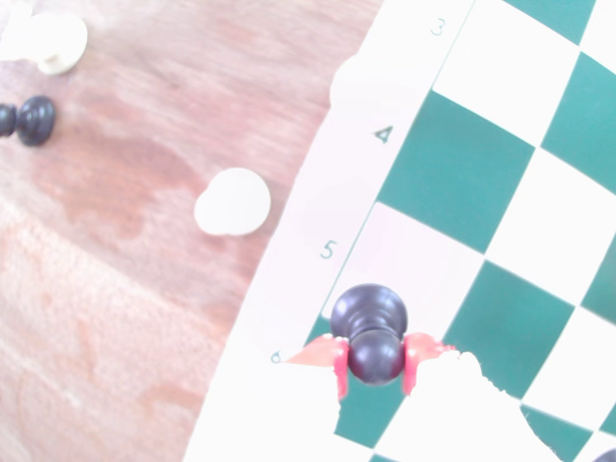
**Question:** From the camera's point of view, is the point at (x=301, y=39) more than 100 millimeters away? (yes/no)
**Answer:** yes

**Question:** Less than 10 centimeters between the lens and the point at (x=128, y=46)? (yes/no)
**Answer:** no

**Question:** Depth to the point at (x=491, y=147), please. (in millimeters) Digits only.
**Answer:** 147

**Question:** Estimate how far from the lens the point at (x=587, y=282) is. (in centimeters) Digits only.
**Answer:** 14.9

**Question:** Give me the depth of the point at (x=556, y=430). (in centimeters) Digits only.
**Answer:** 15.8

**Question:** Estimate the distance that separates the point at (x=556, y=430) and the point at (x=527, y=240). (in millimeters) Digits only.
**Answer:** 72

